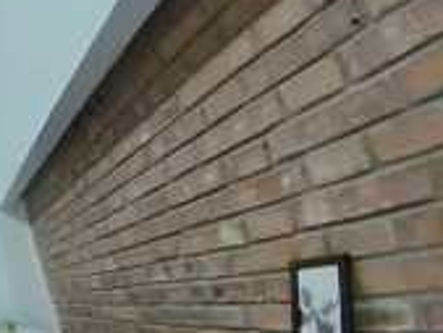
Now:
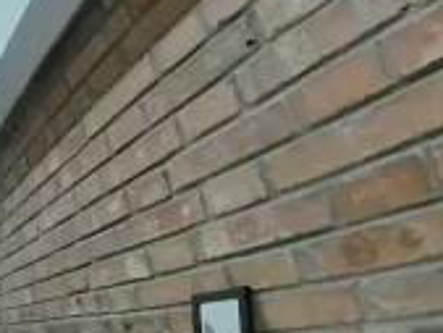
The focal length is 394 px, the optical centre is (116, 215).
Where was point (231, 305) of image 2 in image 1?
[331, 271]
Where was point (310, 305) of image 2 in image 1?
[407, 272]
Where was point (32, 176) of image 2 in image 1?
[120, 147]
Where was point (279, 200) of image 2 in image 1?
[381, 172]
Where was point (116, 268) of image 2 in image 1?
[209, 236]
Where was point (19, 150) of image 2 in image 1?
[106, 122]
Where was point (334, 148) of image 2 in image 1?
[436, 124]
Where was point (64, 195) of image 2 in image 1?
[154, 165]
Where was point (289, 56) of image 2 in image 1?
[394, 35]
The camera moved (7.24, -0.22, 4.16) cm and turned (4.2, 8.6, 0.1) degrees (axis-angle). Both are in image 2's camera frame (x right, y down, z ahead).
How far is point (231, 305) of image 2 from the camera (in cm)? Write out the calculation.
Match in image 1: (331, 271)
Lens distortion: too large to triangulate
Estimated depth ~ 54.0 cm
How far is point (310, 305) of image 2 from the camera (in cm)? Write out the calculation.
Match in image 1: (407, 272)
Lens distortion: too large to triangulate
Estimated depth ~ 46.0 cm
